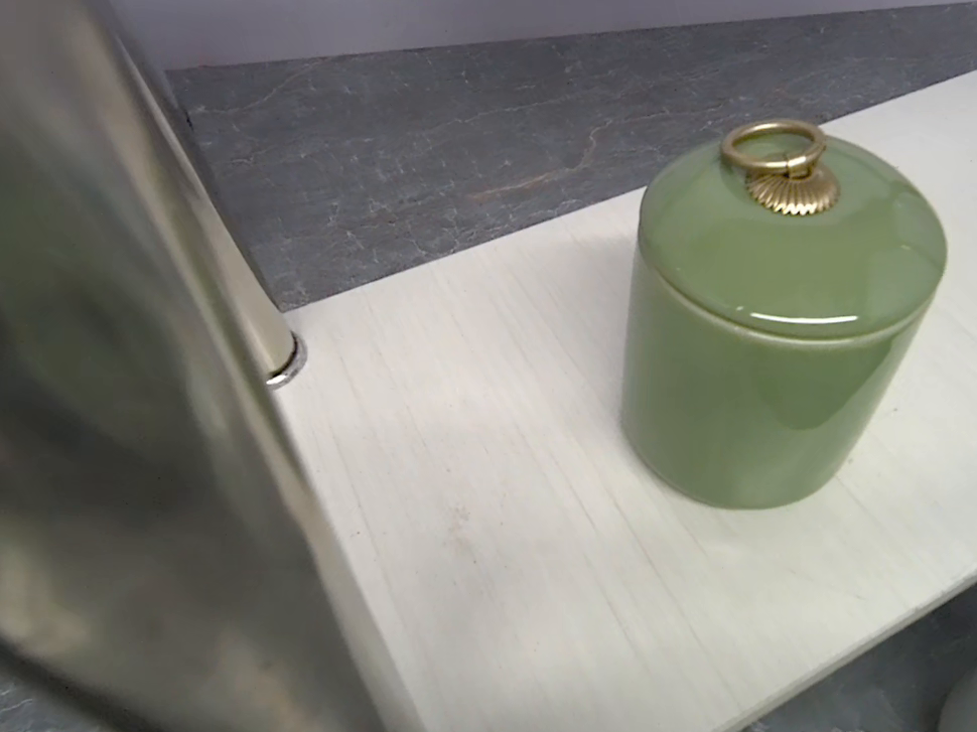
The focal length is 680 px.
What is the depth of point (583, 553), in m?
0.201
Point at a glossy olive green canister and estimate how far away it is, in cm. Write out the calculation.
Position in the image: (790, 259)
Opposite edges: (637, 257), (891, 377)
Span in the image = √((891 − 637)² + (377 − 257)²) = 281 px
Physical span ≈ 6.7 cm
Depth = focal length × physical span ÷ span in the image = 680 × 6.7 ÷ 281 = 16.2 cm
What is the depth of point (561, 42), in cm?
53.3
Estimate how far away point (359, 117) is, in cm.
47.4
